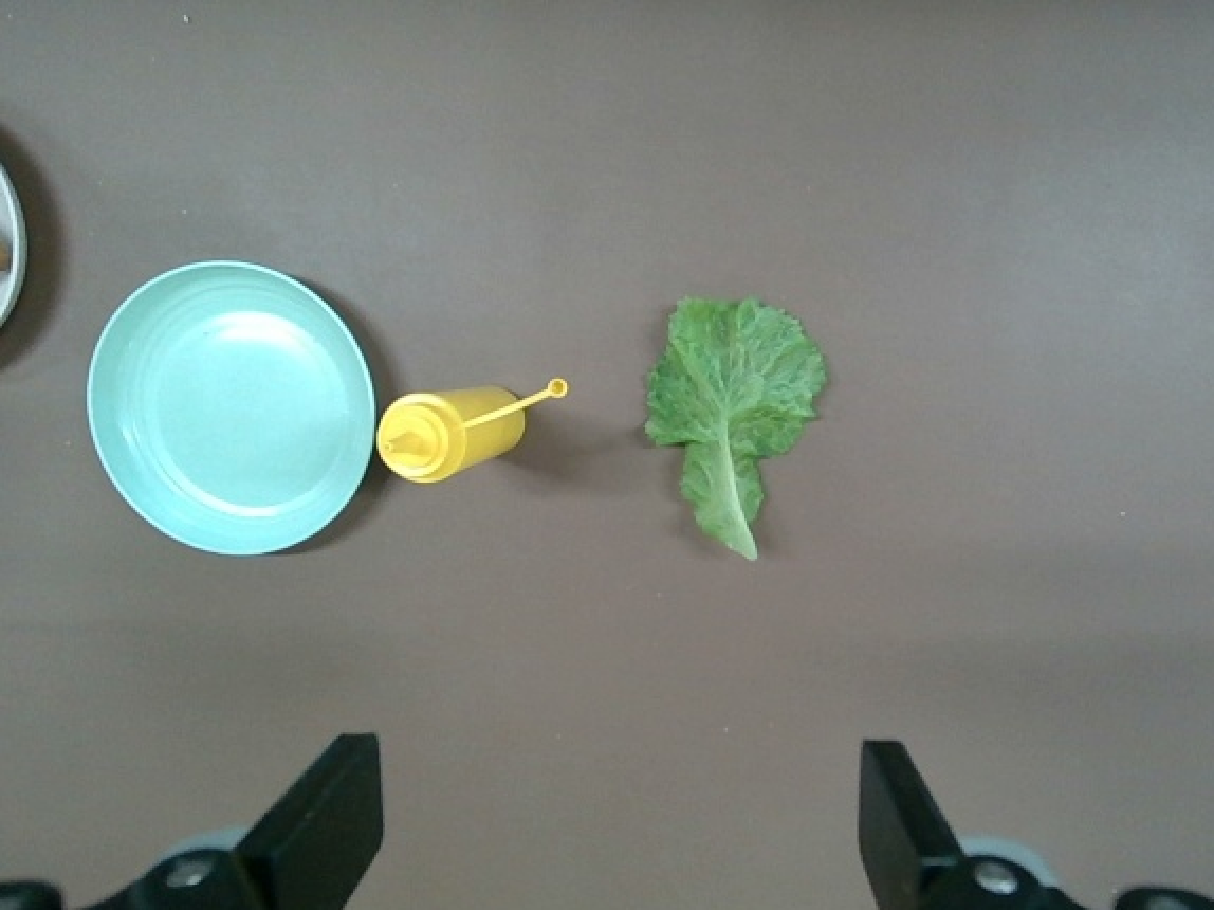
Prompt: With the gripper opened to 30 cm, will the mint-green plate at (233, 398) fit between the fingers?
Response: yes

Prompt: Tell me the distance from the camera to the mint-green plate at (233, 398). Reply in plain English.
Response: 56.6 cm or so.

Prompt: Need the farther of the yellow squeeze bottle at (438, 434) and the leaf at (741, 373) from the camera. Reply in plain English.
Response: The leaf is the more distant one.

